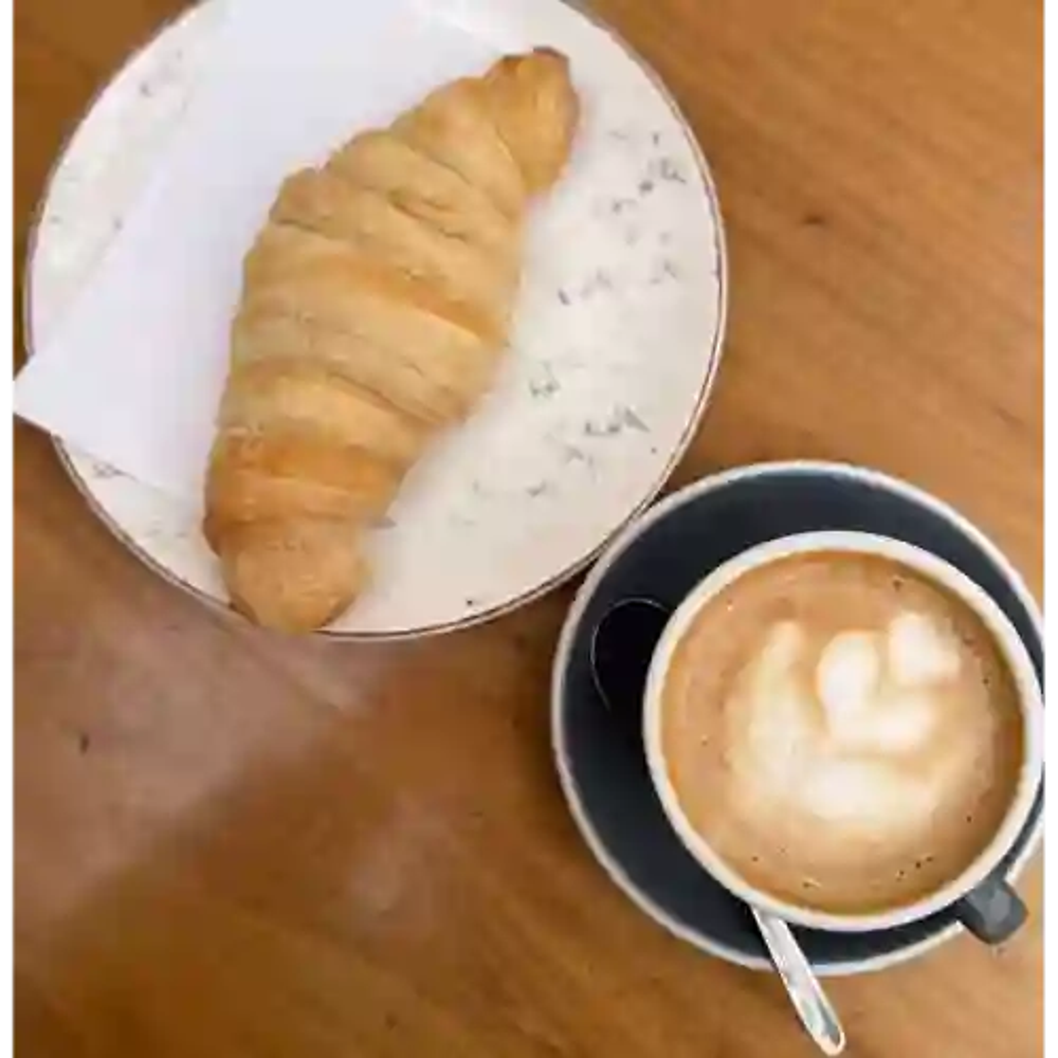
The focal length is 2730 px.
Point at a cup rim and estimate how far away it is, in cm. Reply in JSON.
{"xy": [944, 580], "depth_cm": 69.2}
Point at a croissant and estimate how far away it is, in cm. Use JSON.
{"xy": [373, 329], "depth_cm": 73.5}
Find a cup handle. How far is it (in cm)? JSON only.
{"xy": [993, 910], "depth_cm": 69.5}
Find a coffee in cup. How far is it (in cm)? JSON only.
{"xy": [845, 728], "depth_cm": 69.1}
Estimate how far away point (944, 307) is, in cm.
76.4
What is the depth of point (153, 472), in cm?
76.0
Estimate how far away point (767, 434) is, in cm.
76.3
